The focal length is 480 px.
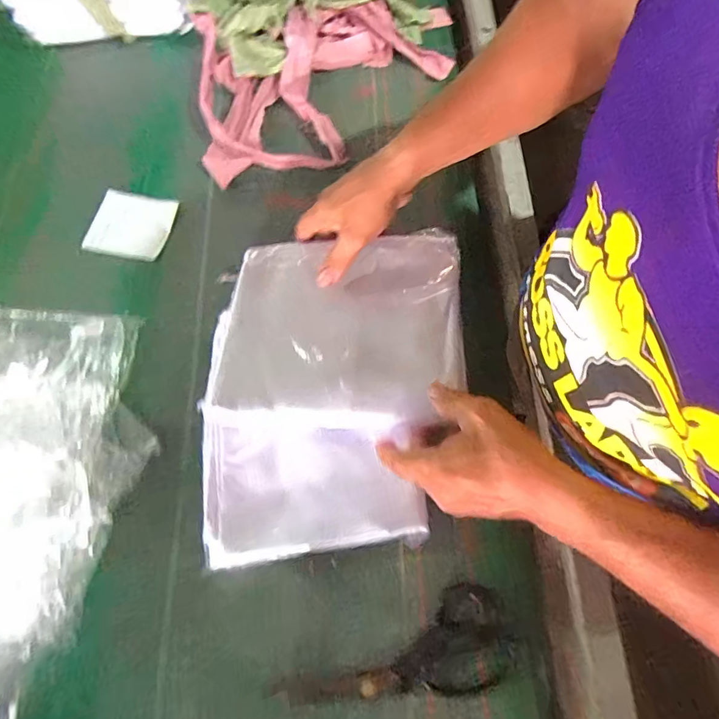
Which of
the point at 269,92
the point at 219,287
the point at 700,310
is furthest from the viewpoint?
the point at 269,92

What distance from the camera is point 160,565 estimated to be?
1.805 feet

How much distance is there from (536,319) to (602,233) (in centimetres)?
10.9

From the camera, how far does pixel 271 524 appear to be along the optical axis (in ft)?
1.582

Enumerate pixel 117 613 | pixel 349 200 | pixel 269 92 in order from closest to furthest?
pixel 349 200, pixel 117 613, pixel 269 92

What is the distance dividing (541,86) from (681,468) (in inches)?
12.55

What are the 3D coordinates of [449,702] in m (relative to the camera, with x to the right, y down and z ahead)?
(0.080, 0.282, 0.446)

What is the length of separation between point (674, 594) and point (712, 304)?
22.0 cm

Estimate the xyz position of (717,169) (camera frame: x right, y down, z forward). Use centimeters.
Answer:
(15.6, -8.2, 18.2)

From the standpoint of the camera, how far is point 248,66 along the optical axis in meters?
0.637

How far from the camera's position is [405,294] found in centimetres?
48.3

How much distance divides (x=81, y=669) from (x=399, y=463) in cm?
33.7

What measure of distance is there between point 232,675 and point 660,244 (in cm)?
49.5

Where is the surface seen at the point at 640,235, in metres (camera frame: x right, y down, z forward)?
(0.152, -0.067, 0.237)

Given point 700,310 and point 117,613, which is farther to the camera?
point 117,613

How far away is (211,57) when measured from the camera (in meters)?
0.646

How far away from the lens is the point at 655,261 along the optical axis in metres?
0.231

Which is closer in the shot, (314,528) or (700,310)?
(700,310)

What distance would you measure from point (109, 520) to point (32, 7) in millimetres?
977

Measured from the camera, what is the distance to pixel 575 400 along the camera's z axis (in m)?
0.344

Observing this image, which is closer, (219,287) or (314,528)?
(314,528)

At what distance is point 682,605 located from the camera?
321 mm

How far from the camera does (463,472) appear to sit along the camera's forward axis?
0.373m
